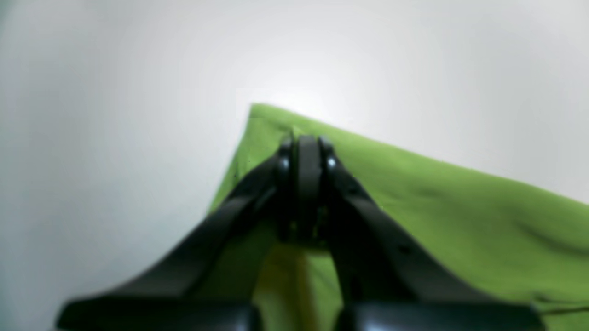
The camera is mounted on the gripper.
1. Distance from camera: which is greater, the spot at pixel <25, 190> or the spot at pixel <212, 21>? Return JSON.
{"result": "spot at pixel <212, 21>"}
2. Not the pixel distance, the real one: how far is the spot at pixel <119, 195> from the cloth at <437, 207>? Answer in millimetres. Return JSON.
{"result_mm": 192}
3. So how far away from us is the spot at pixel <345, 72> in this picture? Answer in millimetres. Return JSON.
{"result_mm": 189}
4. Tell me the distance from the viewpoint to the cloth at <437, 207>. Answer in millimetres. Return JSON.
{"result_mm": 155}
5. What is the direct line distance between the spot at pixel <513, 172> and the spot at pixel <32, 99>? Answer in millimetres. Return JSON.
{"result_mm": 330}
